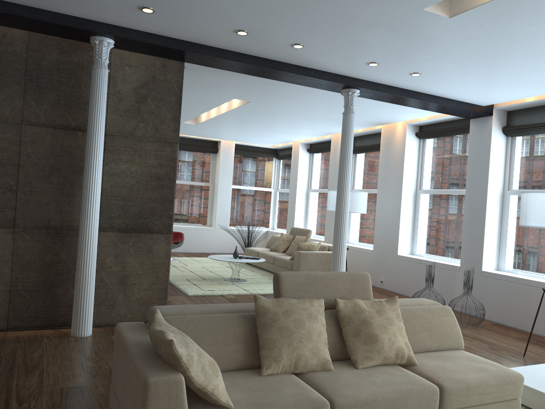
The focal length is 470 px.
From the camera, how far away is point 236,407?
236 cm

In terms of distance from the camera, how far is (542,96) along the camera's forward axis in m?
6.08

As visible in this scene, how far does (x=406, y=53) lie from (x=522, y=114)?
2.93 m

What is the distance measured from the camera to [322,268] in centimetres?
875

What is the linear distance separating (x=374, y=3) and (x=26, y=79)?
130 inches

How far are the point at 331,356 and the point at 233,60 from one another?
10.7 ft

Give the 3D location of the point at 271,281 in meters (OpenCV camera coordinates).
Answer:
(-0.02, 1.39, 8.44)

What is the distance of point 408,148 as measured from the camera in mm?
8383

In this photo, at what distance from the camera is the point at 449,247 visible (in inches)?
304

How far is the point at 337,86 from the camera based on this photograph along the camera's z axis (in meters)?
5.76

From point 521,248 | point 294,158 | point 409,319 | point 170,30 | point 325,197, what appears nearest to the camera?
point 409,319

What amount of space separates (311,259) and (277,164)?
550 centimetres

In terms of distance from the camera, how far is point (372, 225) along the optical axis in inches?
377

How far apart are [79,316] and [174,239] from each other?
6102 mm

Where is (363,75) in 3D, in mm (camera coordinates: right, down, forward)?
(1079, -1520, 5580)

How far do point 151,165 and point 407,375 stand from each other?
11.1 feet

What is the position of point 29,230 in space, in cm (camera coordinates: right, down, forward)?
(-237, 25, 461)

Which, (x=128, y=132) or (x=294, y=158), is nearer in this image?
(x=128, y=132)

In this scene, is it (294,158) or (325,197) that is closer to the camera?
(325,197)

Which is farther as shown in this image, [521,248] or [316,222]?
[316,222]

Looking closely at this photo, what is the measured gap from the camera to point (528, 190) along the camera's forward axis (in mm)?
6562

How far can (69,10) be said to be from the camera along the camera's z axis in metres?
4.20

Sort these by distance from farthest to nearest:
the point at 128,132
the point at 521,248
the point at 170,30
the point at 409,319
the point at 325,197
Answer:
the point at 325,197 → the point at 521,248 → the point at 128,132 → the point at 170,30 → the point at 409,319
